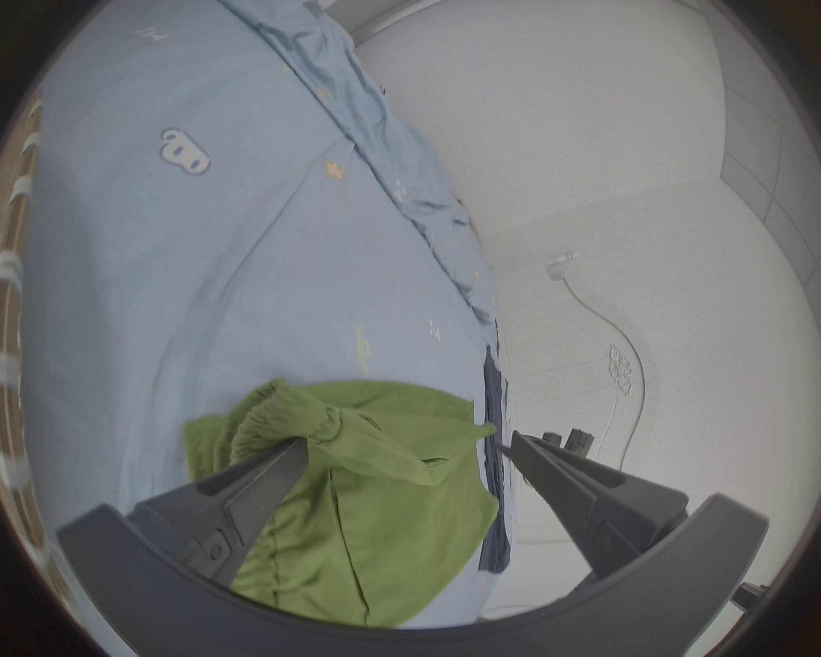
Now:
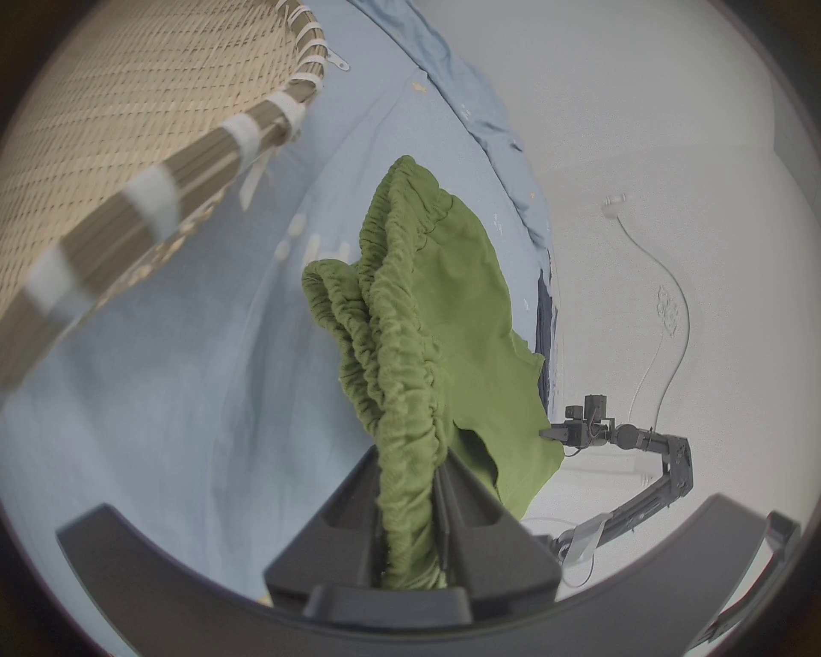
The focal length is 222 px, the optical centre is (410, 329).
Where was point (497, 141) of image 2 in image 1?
[437, 221]
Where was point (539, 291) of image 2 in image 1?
[485, 375]
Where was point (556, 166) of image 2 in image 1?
[501, 227]
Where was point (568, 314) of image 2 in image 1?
[518, 383]
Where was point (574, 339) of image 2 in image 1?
[527, 409]
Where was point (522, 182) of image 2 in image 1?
[465, 262]
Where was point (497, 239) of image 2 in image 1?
[432, 353]
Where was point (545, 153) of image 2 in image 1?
[490, 215]
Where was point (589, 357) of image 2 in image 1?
[544, 427]
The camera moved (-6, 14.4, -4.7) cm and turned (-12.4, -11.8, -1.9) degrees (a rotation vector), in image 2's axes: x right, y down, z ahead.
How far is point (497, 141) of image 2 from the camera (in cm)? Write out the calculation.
Same point in image 1: (437, 221)
Lens distortion: too large to triangulate
Depth by eye ≈ 44.5 cm
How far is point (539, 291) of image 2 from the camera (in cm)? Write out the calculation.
Same point in image 1: (485, 375)
Lens distortion: too large to triangulate
Depth by eye ≈ 69.0 cm
